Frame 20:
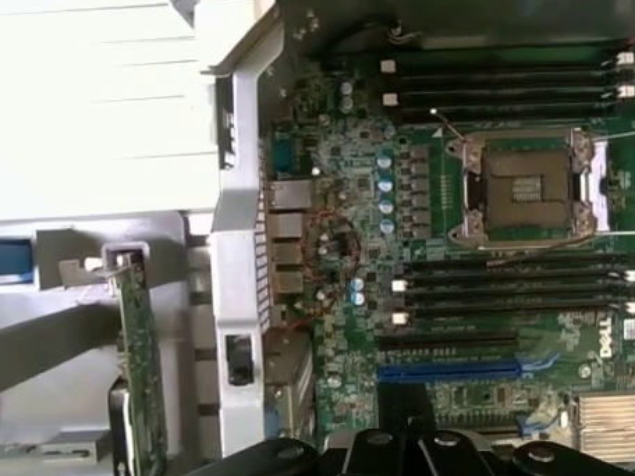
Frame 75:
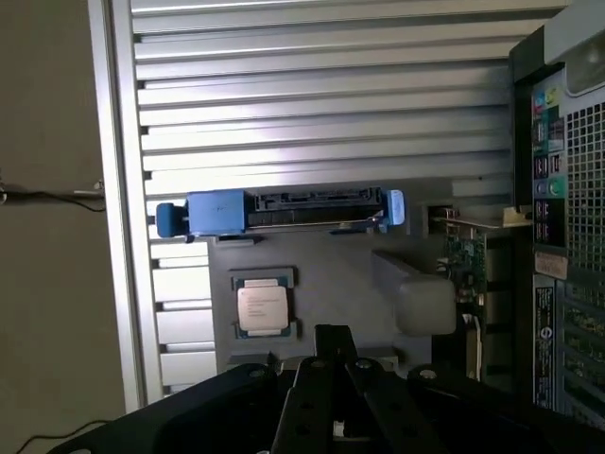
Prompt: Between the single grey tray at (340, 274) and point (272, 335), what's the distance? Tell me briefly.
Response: Around 7.7 centimeters, point to point.

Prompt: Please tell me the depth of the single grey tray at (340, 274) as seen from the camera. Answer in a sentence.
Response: It's roughly 32.2 centimeters from the lens.

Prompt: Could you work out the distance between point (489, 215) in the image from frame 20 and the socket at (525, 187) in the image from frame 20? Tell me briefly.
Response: approx 3.0 centimeters

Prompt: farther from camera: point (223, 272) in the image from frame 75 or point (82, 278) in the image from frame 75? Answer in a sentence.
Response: The farther one is point (82, 278) in the image from frame 75.

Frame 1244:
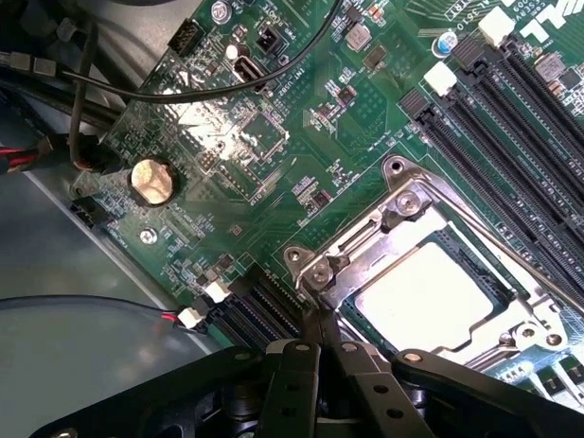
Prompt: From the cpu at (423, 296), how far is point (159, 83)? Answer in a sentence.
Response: My estimate is 14.0 centimeters.

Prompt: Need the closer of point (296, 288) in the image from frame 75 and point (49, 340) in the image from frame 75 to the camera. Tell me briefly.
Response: Closer: point (296, 288) in the image from frame 75

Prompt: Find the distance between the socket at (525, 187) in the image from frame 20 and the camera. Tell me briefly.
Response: Roughly 34.8 centimeters from the viewpoint.

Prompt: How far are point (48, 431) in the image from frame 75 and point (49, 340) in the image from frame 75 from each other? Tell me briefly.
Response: approx 30.6 centimeters

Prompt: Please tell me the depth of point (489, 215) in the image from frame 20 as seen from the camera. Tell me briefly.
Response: Around 35.1 centimeters.

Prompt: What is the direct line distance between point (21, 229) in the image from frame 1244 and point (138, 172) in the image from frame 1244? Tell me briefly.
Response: Looks like 5.2 centimeters.

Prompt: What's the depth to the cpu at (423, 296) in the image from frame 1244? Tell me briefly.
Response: Maybe 14.9 centimeters.

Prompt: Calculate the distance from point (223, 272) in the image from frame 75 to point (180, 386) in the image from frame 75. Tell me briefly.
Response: Roughly 11.5 centimeters.

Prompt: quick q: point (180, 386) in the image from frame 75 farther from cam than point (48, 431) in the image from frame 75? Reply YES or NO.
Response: NO

